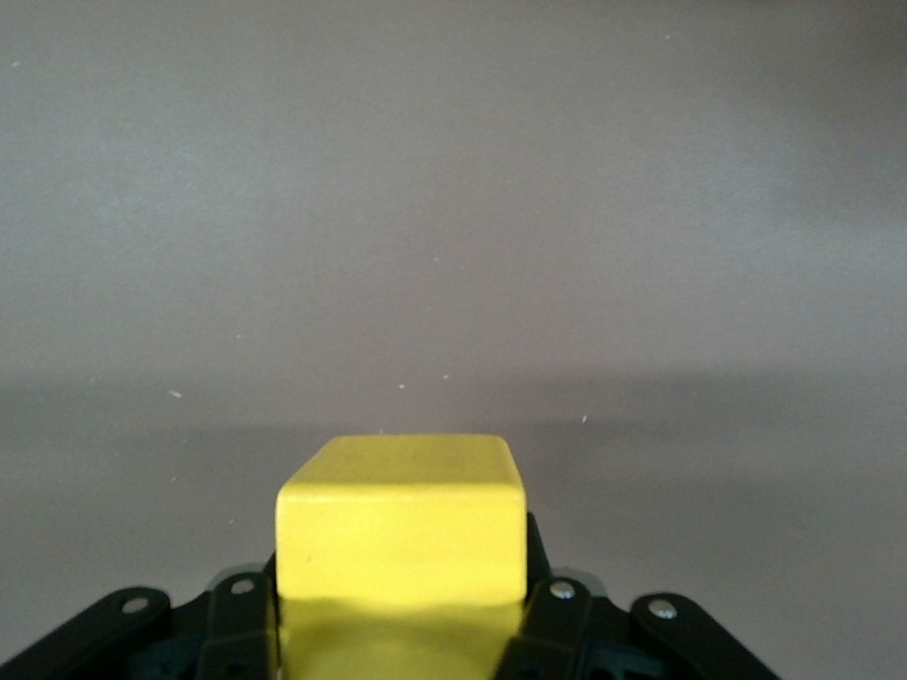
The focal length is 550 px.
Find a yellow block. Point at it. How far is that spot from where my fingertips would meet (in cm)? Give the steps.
Where the fingertips would meet: pixel (421, 541), depth ~ 16.4 cm
Yellow block: pixel (401, 530), depth ~ 10.5 cm
Forward = object depth - fingertip depth = 10.5 - 16.4 = -5.9 cm
Right of the fingertips ~ 0.0 cm
Down from the fingertips ~ -2.3 cm
Distance = sqrt(forward**2 + right**2 + down**2) = sqrt((-5.9)**2 + 0.0**2 + (-2.3)**2) = 6.3 cm
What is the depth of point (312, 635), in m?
0.11
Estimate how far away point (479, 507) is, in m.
0.10
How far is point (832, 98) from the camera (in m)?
0.25
